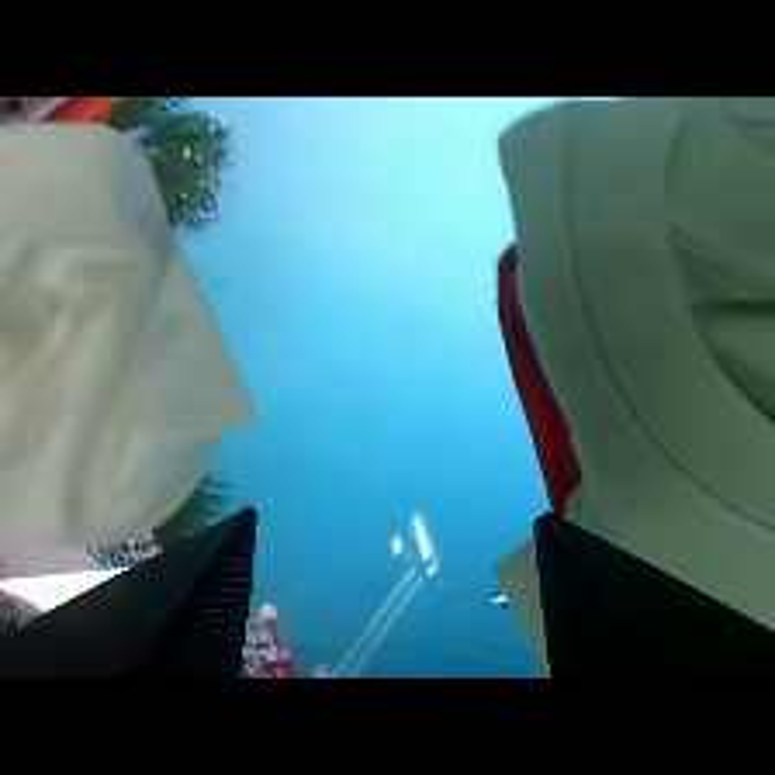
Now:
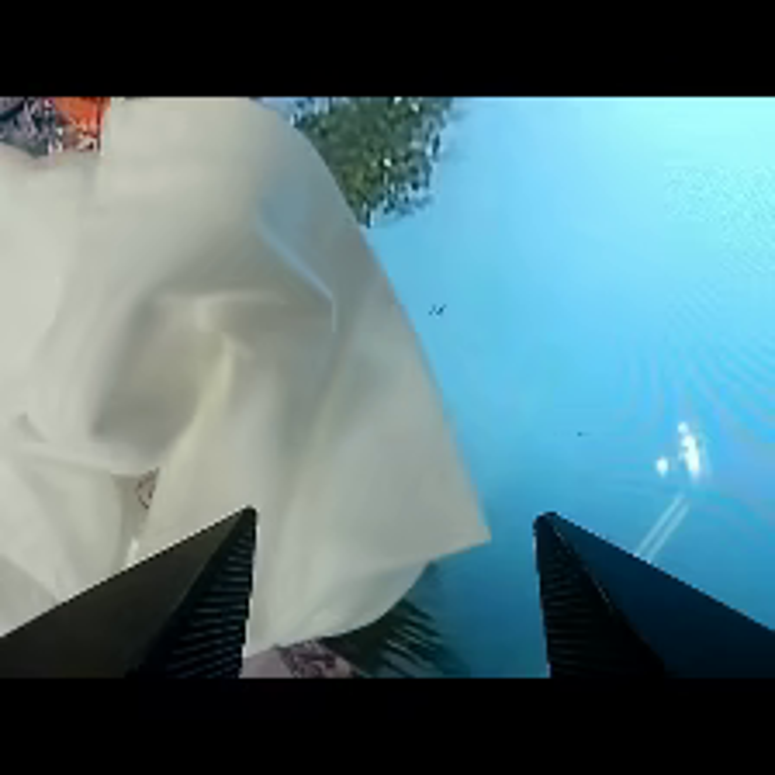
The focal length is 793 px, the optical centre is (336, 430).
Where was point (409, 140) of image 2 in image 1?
[197, 180]
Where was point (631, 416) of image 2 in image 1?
[343, 351]
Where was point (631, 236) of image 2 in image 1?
[336, 240]
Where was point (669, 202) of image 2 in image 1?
[355, 220]
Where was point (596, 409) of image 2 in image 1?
[322, 349]
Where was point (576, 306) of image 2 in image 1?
[307, 283]
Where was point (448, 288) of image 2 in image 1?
[226, 278]
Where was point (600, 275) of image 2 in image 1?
[320, 263]
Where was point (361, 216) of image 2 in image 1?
[166, 232]
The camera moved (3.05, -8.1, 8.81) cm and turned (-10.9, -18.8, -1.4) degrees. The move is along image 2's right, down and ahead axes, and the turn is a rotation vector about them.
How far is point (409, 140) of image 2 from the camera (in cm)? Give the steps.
Match in image 1: (197, 180)
Lens distortion: small
Corrected for the turn = (197, 180) rotated by (10.9, 18.8, 1.4) degrees = (468, 1)
Disparity in y = 1 - 140 = -139 px
Pixels from centre = 1 - 430 = -429 px
Depth = (focal length × move down - pixels from centre × move ahead) / disparity = (793 × (-8.1) - (-429) × 8.81) / (-139) = (-6423.3 - (-3779.49)) / (-139) = -2643.81 / (-139) = 19.0 cm
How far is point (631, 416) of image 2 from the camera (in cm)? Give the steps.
Match in image 1: (343, 351)
Lens distortion: small
Corrected for the turn = (343, 351) rotated by (10.9, 18.8, 1.4) degrees = (625, 186)
Disparity in y = 186 - 416 = -230 px
Pixels from centre = 186 - 430 = -244 px
Depth = (focal length × move down - pixels from centre × move ahead) / disparity = (793 × (-8.1) - (-244) × 8.81) / (-230) = (-6423.3 - (-2149.64)) / (-230) = -4273.66 / (-230) = 18.6 cm
